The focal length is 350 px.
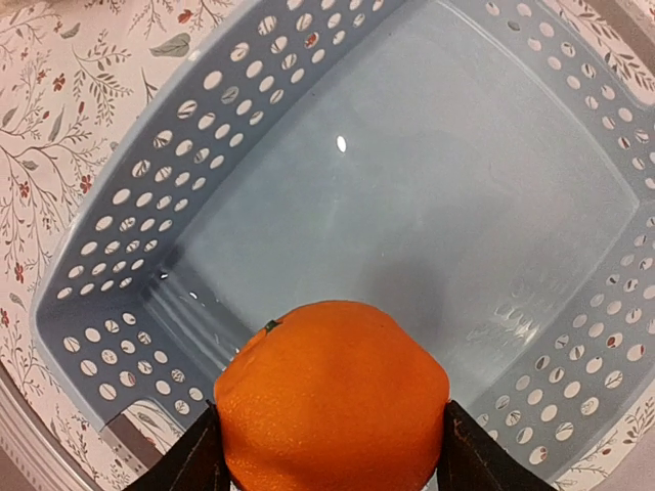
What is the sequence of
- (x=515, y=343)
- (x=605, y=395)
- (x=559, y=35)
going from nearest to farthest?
(x=605, y=395)
(x=559, y=35)
(x=515, y=343)

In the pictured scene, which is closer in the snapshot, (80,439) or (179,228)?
(179,228)

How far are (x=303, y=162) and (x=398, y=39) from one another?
90mm

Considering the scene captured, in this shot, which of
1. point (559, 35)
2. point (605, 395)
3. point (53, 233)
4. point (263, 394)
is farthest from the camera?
point (53, 233)

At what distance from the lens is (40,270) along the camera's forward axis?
21.9 cm

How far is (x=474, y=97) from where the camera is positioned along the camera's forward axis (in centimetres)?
16.8

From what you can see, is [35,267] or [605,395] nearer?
[605,395]

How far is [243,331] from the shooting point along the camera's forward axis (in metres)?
0.193

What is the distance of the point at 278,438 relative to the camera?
6.9 cm

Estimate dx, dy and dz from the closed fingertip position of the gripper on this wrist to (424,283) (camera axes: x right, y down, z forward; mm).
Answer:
(49, -31, 86)

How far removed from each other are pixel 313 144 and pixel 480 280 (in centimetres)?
11.5

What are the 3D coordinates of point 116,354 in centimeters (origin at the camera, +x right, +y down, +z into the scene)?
(-10.9, 5.7, 14.9)

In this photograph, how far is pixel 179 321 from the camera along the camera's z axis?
19.7cm

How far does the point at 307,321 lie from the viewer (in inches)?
3.61

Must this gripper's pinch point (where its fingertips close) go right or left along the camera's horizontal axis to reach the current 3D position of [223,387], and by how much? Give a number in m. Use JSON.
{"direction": "left", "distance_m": 0.029}

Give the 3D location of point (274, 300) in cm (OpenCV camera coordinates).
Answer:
(-3.0, 3.2, 19.0)

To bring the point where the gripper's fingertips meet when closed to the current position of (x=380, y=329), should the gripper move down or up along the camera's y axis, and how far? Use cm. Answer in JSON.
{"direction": "up", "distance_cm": 2.8}

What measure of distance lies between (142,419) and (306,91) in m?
0.251

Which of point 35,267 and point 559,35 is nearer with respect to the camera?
point 559,35

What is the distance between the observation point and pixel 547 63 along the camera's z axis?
5.84 inches

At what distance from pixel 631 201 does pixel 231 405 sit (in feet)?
0.766

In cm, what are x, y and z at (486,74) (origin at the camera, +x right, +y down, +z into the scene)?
(8.8, -9.5, 16.6)

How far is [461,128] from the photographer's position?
0.171 m

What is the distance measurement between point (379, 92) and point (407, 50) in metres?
0.032

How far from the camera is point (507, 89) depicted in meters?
0.165

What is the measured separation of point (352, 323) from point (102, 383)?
0.127m

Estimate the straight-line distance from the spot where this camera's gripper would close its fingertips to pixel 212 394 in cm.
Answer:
11.8
